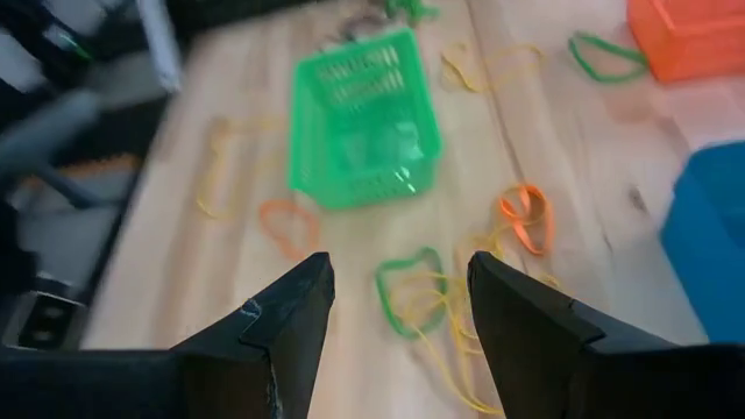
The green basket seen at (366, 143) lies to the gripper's left.
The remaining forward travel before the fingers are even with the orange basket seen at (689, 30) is 0.182 meters.
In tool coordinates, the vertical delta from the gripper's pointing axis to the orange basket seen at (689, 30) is 0.077 meters up.
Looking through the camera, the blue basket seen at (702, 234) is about 0.190 meters away.
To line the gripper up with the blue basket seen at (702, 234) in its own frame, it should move 0.158 meters to the right and 0.025 meters down.
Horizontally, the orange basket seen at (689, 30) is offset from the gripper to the right.
